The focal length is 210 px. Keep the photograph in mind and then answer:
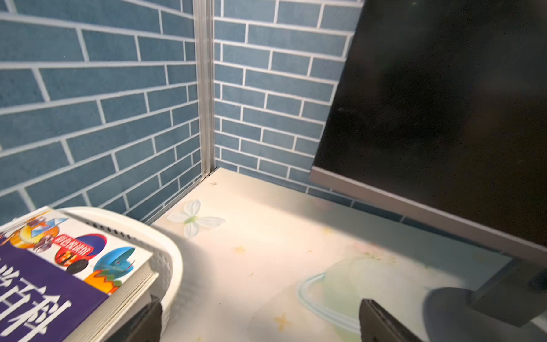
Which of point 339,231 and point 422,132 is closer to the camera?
point 422,132

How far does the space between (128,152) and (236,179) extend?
26.5 centimetres

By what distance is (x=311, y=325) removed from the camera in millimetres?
278

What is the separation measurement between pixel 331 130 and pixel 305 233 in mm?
280

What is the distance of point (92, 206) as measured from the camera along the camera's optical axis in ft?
1.091

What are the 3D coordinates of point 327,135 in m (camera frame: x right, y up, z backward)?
(0.051, 0.031, -0.206)

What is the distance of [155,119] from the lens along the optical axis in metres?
0.425

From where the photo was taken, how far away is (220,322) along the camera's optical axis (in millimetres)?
259

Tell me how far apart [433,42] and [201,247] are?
38.1 centimetres

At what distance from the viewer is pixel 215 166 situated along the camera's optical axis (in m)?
0.661

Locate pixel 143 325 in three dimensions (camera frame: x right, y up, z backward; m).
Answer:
(-0.045, -0.050, -0.064)

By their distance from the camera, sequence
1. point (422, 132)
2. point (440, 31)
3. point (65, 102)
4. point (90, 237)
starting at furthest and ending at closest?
point (65, 102)
point (90, 237)
point (422, 132)
point (440, 31)

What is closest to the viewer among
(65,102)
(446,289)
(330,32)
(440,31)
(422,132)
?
(440,31)

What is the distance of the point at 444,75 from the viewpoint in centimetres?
16.3

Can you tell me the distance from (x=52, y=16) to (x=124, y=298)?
322 mm

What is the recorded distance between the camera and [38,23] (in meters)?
0.234

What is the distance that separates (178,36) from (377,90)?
0.438 m

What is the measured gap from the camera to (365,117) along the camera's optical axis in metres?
0.190

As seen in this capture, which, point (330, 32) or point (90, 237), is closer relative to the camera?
point (90, 237)

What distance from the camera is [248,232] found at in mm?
410

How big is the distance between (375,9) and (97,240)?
0.325m

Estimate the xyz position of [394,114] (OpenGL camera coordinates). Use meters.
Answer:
(0.101, 0.043, -0.182)

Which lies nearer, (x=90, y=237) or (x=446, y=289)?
(x=90, y=237)
